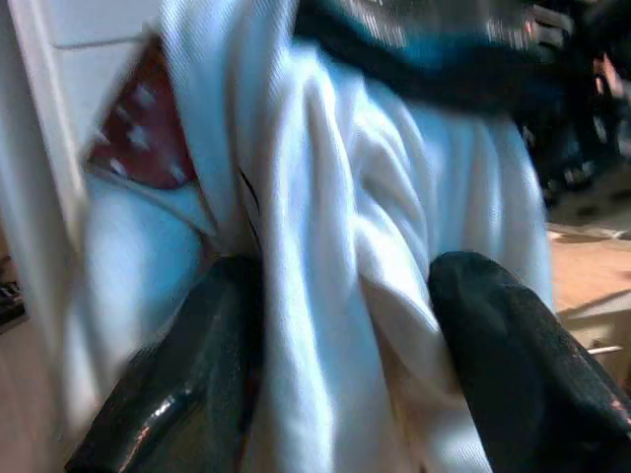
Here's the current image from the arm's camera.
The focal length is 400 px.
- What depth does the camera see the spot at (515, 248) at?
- The depth is 9.8 centimetres.
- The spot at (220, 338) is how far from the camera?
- Roughly 6.8 centimetres from the viewpoint.
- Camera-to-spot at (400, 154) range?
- Approximately 8.3 centimetres.
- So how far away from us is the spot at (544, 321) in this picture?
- The camera is 6.5 centimetres from the spot at (544, 321).
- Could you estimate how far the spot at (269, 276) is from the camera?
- The spot at (269, 276) sits about 7.7 centimetres away.
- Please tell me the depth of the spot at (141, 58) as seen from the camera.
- About 8.5 centimetres.
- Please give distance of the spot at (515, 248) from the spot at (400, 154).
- It's about 4.0 centimetres.
